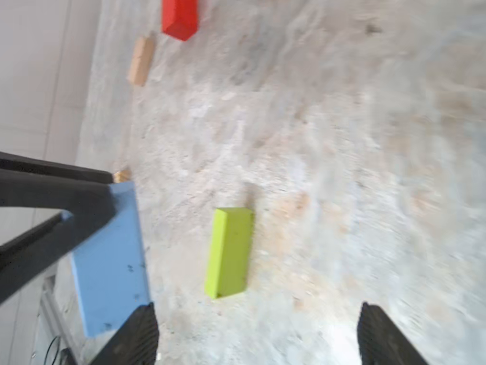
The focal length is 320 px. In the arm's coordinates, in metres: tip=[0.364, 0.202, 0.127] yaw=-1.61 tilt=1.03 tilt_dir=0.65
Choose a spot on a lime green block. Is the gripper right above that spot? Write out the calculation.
Lime green block: pixel (231, 253)
Spot straight below the gripper: (406, 282)
Gap right in the picture ≈ -0.118 m
Gap up in the picture ≈ 0.009 m
Picture right, in the arm's axes = (cos(yaw), sin(yaw)) = (cos(-1.61), sin(-1.61)) = (-0.039, -0.999)
Picture up, in the arm's axes = (-sin(yaw), cos(yaw)) = (0.999, -0.039)
Move = gap right · picture right + gap up · picture up = -0.118 · (-0.039, -0.999) + 0.009 · (0.999, -0.039) = (0.014, 0.118) m
New position = tip + move = (0.364, 0.202) + (0.014, 0.118) = (0.378, 0.320) m
Length of the move = √(0.014² + 0.118²) = 0.119 m
Lined up (within 0.02 m)? 0.119 ≥ 0.02, so no
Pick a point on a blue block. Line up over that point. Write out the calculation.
Blue block: pixel (109, 262)
Spot straight below the gripper: (406, 282)
Gap right in the picture ≈ -0.077 m
Gap up in the picture ≈ 0.012 m
Picture right, in the arm's axes = (cos(yaw), sin(yaw)) = (cos(-1.61), sin(-1.61)) = (-0.039, -0.999)
Picture up, in the arm's axes = (-sin(yaw), cos(yaw)) = (0.999, -0.039)
Move = gap right · picture right + gap up · picture up = -0.077 · (-0.039, -0.999) + 0.012 · (0.999, -0.039) = (0.015, 0.076) m
New position = tip + move = (0.364, 0.202) + (0.015, 0.076) = (0.379, 0.278) m
Length of the move = √(0.015² + 0.076²) = 0.077 m
Already lined up (within 0.02 m)? 0.077 ≥ 0.02, so no
